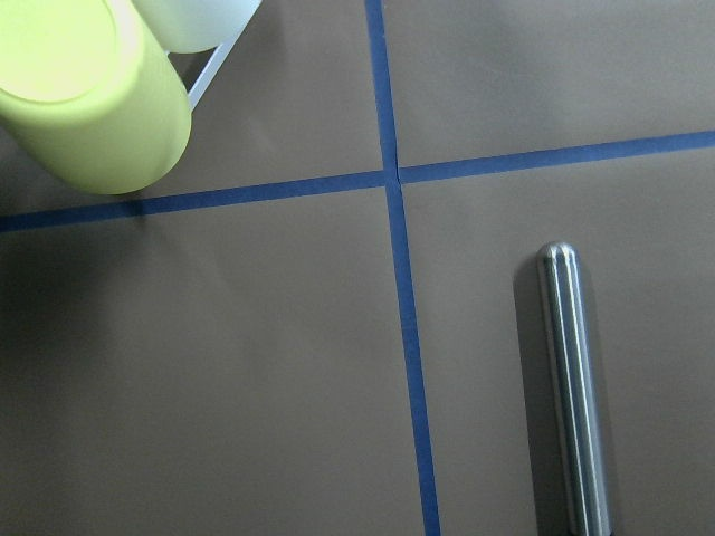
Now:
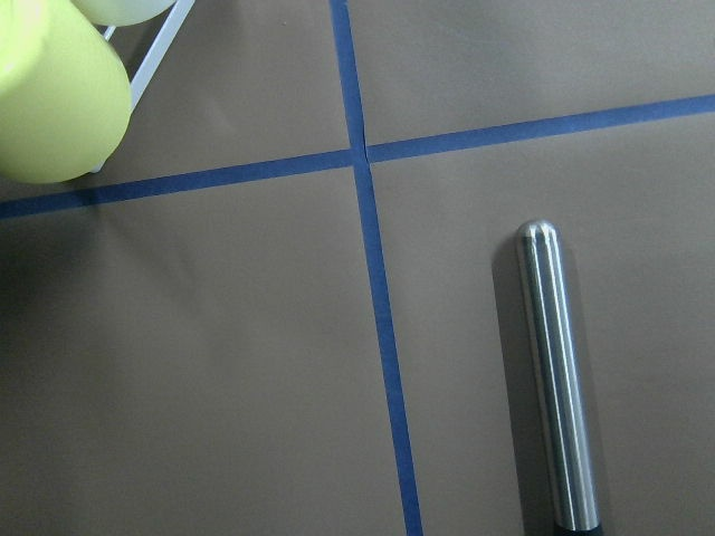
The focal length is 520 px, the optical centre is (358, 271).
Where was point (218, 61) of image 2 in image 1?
[263, 86]
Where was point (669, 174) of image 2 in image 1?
[682, 202]
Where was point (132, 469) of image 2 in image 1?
[164, 468]
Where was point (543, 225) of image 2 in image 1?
[563, 246]
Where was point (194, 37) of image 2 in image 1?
[242, 63]
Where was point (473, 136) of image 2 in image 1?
[498, 162]
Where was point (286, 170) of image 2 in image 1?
[322, 188]
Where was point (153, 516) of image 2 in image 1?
[182, 514]
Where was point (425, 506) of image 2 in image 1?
[444, 512]
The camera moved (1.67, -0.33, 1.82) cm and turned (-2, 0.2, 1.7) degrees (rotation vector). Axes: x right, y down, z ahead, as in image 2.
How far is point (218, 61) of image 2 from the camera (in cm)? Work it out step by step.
Match in image 1: (263, 86)
Lens distortion: small
Corrected for the turn = (263, 86) rotated by (2, -0.2, -1.7) degrees = (254, 68)
Parallax in x = 254 - 218 = 36 px
Pixels from centre = 254 - 358 = -104 px
Depth = (focal length × move right - pixels from centre × move ahead) / parallax = (520 × 1.67 - (-104) × 1.82) / 36 = (868.4 - (-189.28)) / 36 = 1057.68 / 36 = 29.4 cm
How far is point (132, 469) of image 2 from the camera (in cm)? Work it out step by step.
Match in image 1: (164, 468)
Lens distortion: small
Corrected for the turn = (164, 468) rotated by (2, -0.2, -1.7) degrees = (170, 453)
Parallax in x = 170 - 132 = 38 px
Pixels from centre = 170 - 358 = -188 px
Depth = (focal length × move right - pixels from centre × move ahead) / parallax = (520 × 1.67 - (-188) × 1.82) / 38 = (868.4 - (-342.16)) / 38 = 1210.56 / 38 = 31.9 cm
